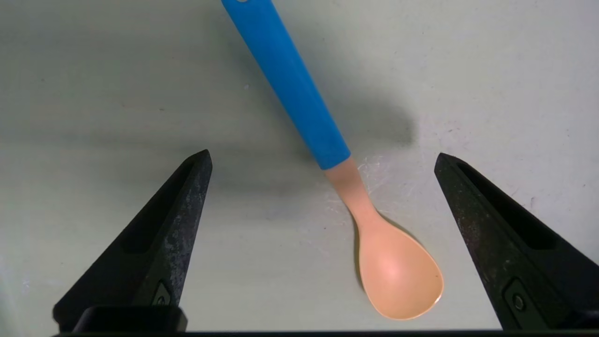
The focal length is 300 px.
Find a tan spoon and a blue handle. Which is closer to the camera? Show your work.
Tan spoon: at (400, 273), depth ≈ 15.9 cm
Blue handle: at (259, 24), depth ≈ 9.6 cm
Depths: 9.6 < 15.9
Closer to the camera: blue handle
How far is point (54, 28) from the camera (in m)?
0.107
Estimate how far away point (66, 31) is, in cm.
10.7
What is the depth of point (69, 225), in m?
0.134
